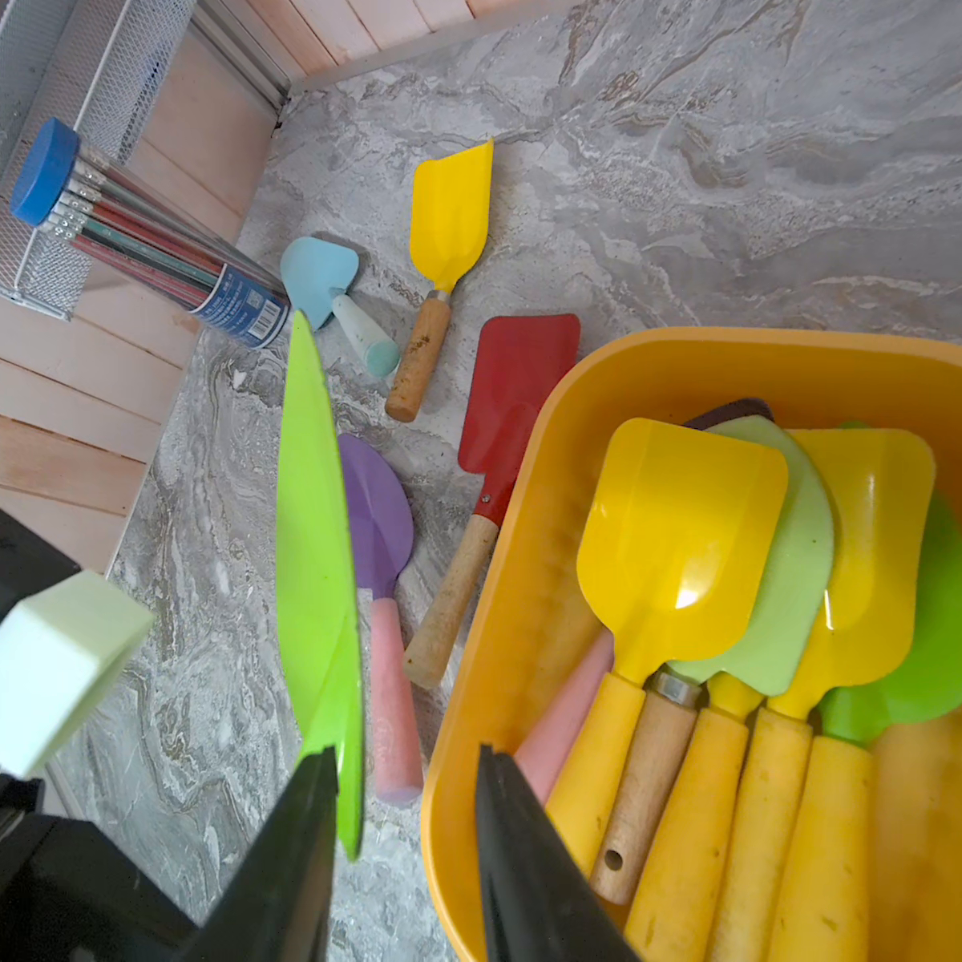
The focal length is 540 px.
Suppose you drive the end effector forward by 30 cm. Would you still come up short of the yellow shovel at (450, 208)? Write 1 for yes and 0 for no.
1
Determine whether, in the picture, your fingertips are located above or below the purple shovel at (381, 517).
Below
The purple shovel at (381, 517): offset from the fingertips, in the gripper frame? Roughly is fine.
Left 2 cm; down 10 cm; forward 25 cm
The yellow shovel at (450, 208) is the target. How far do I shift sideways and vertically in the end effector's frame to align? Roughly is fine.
Right 2 cm; up 8 cm
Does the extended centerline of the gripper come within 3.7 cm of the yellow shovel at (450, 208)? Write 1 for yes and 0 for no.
0
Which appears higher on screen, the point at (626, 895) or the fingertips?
The fingertips
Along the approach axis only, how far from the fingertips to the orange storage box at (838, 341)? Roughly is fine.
About 12 cm
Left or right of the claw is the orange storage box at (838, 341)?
Right
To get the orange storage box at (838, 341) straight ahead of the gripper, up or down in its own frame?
Up
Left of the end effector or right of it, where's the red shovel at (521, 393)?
Right
